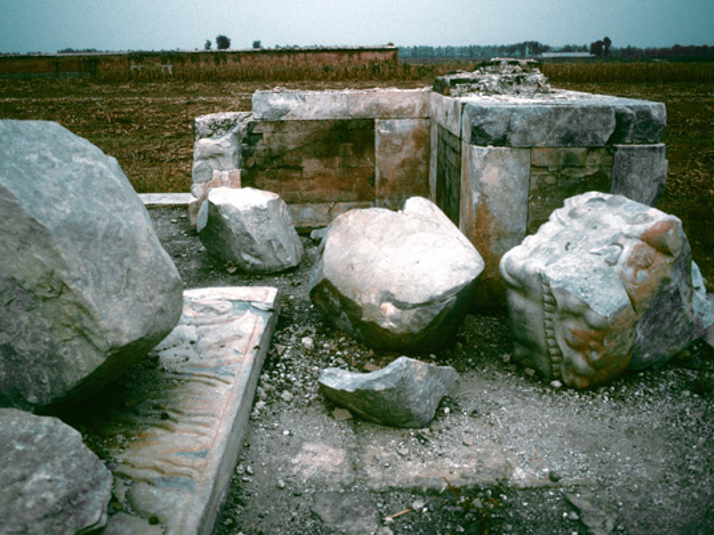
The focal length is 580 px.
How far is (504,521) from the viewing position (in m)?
2.40

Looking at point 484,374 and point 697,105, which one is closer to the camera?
point 484,374

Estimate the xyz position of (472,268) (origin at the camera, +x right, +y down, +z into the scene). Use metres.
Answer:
(0.68, 0.00, 3.40)

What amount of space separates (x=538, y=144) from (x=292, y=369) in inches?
86.7

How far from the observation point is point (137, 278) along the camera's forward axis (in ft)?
7.78

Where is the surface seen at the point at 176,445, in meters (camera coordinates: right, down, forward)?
(-0.78, 0.77, 2.47)

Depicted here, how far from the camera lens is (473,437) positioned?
115 inches

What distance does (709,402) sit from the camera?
3120 mm

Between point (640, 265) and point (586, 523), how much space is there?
1366 mm

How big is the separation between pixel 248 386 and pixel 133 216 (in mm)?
1093

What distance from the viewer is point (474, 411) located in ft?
10.2

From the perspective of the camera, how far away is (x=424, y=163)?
6.11m

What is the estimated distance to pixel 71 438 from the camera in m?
1.95

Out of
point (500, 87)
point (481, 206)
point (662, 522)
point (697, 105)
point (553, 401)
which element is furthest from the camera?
point (697, 105)

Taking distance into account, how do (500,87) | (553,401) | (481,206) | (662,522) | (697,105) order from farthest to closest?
(697,105)
(500,87)
(481,206)
(553,401)
(662,522)

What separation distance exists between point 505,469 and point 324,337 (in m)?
1.60

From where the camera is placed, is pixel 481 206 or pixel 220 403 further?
pixel 481 206

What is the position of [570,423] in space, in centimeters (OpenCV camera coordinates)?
(111, 81, 300)

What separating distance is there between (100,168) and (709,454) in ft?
10.1

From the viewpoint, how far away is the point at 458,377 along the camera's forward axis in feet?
10.8

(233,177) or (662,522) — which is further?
(233,177)

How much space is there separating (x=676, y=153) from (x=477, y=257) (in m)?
8.49

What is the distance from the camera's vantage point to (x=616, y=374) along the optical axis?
10.5 ft
